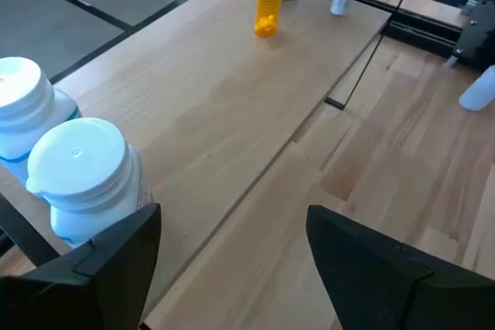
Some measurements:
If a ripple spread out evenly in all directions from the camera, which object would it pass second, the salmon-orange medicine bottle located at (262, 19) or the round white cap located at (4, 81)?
the salmon-orange medicine bottle
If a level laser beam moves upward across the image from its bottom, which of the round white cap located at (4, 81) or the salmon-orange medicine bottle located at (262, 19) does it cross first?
the round white cap
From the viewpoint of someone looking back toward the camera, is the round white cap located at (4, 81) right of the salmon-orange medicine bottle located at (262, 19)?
yes
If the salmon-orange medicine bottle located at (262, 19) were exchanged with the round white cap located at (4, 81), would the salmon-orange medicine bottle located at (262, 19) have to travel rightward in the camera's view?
no
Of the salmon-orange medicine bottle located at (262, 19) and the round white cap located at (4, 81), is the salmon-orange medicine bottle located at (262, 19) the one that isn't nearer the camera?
yes
